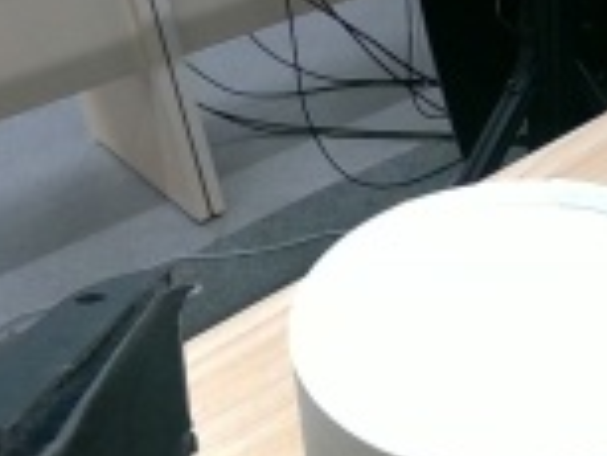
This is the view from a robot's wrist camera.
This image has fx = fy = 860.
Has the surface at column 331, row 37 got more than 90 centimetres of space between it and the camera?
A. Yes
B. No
A. Yes
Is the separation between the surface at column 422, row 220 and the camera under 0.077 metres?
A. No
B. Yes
A. No
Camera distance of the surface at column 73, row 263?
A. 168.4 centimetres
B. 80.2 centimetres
A. 168.4 centimetres
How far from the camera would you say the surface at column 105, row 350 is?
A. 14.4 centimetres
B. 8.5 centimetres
B. 8.5 centimetres
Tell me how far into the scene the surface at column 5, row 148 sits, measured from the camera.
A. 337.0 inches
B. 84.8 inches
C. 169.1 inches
B. 84.8 inches
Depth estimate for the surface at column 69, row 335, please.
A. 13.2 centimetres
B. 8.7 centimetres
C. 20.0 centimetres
B. 8.7 centimetres
